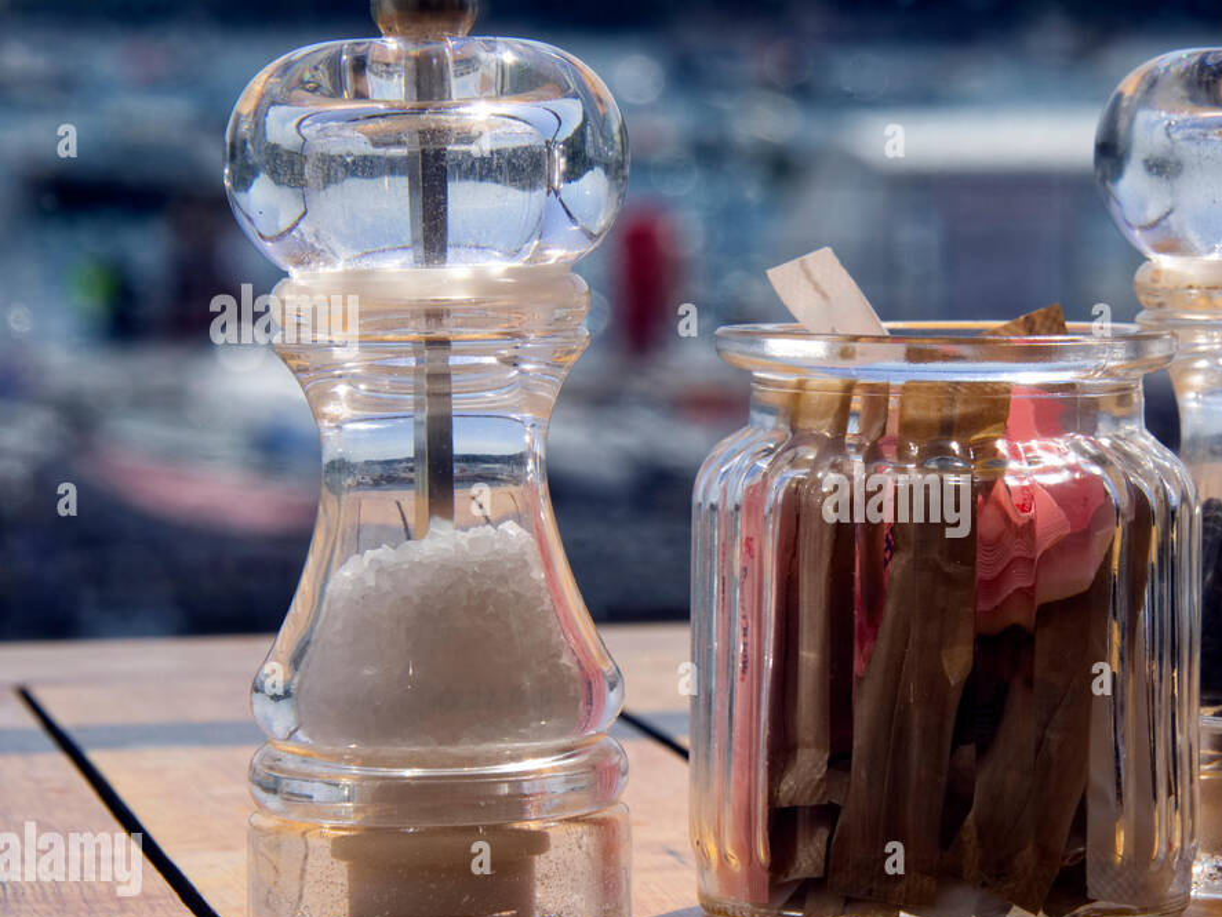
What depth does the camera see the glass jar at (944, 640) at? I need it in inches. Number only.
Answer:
20.5
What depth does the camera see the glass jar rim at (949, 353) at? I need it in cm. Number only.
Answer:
52.5
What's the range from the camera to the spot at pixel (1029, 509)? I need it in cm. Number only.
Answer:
52.4
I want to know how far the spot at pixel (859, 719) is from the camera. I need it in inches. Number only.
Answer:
20.5
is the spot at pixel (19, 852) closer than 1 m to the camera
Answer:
Yes
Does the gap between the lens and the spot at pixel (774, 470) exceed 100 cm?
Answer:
No
